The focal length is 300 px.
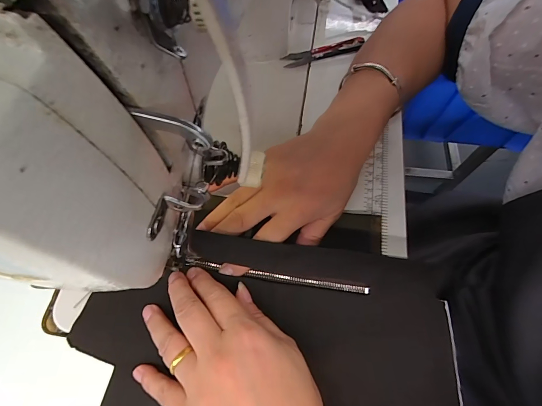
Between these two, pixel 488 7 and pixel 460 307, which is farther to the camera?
pixel 460 307

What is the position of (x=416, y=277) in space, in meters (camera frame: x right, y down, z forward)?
(0.123, 0.063, 0.256)

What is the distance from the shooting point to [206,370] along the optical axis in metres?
0.19

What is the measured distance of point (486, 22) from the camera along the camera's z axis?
25.9 centimetres

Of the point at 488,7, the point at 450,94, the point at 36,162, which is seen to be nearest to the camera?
the point at 36,162

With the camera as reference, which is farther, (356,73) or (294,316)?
(356,73)

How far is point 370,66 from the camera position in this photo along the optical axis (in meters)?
0.29

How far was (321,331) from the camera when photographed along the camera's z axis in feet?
0.80

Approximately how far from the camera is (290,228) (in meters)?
0.25

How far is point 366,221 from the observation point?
0.28 meters

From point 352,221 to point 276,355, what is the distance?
0.14m

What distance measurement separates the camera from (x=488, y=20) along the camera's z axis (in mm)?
258

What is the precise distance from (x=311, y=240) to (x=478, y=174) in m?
1.08

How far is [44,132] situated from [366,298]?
0.24 metres

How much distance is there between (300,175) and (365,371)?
0.16 metres

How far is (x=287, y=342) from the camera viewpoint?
217 mm

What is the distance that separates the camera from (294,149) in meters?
0.27

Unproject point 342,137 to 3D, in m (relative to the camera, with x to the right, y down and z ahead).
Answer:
(0.062, -0.057, 0.261)

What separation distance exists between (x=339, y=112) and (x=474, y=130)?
0.50 metres

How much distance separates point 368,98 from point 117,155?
0.781 feet

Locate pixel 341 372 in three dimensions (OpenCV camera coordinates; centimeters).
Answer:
(5.5, 13.1, 23.3)

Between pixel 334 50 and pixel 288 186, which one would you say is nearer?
pixel 288 186

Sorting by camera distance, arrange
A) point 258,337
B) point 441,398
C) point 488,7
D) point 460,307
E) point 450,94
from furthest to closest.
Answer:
point 450,94 → point 460,307 → point 488,7 → point 441,398 → point 258,337
